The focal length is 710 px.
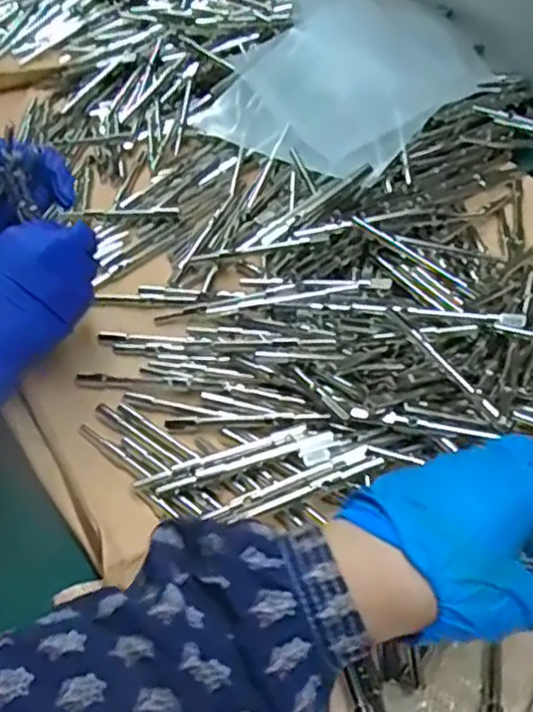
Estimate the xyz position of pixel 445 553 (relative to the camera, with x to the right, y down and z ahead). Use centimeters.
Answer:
(6.8, 7.4, 26.6)

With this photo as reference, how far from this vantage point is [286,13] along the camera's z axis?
0.789 meters

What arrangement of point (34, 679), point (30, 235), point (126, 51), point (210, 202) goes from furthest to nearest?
point (126, 51) > point (210, 202) > point (30, 235) > point (34, 679)

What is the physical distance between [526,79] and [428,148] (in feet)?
0.574

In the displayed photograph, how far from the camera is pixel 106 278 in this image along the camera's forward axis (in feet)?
1.948

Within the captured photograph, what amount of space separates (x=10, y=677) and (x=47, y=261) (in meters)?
0.283

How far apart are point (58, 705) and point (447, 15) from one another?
2.565ft

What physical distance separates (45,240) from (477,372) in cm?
29.2

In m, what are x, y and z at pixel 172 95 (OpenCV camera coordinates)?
(-0.100, -0.276, 0.775)

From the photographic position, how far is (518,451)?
31.2cm

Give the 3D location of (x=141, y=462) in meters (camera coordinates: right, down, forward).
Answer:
(-0.081, 0.069, 0.456)

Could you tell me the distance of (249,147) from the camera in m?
0.690

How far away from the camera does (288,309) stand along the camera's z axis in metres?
0.529

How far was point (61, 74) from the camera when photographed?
0.873 meters

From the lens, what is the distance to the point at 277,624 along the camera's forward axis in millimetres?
260

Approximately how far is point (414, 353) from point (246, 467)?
0.137 m

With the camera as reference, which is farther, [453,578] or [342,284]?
[342,284]

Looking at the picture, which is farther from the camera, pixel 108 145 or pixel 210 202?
pixel 108 145

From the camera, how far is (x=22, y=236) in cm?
46.6

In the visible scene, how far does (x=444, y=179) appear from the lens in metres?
0.632

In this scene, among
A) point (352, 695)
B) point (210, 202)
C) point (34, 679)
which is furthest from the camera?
point (210, 202)

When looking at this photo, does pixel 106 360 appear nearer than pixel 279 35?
Yes

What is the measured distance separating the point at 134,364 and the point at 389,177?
27.5cm
